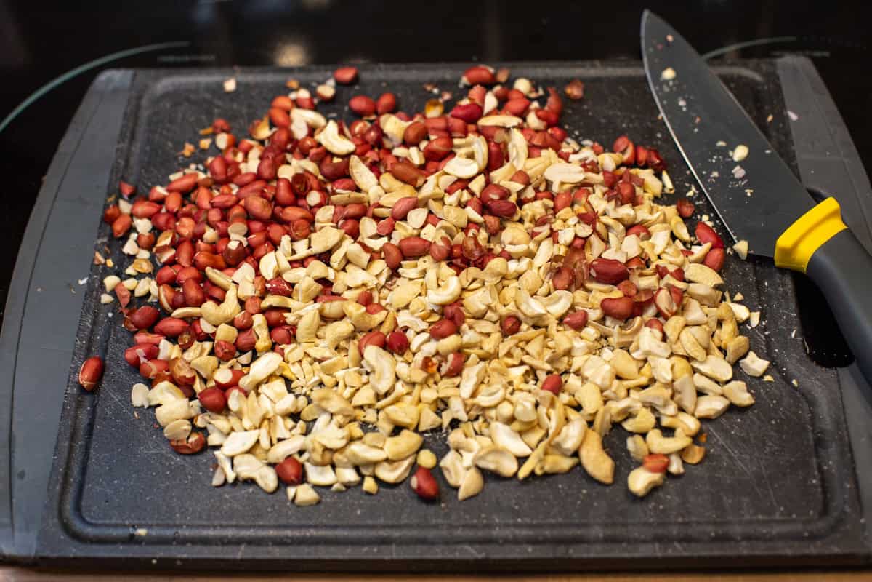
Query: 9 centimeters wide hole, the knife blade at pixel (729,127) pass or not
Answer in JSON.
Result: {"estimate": true}
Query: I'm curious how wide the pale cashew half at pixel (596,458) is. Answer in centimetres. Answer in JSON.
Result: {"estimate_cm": 1.1}
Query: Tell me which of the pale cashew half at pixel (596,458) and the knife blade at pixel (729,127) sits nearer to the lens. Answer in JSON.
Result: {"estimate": "pale cashew half"}
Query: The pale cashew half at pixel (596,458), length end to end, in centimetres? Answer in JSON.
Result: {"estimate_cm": 2.3}
